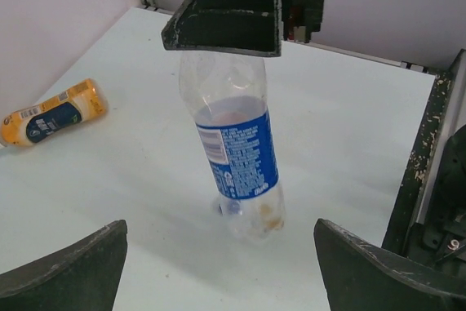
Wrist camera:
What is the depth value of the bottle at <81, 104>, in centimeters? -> 56.6
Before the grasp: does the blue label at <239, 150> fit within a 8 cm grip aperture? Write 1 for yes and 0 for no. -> 1
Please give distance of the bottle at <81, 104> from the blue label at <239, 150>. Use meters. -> 0.423
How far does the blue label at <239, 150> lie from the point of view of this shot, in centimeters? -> 26.2
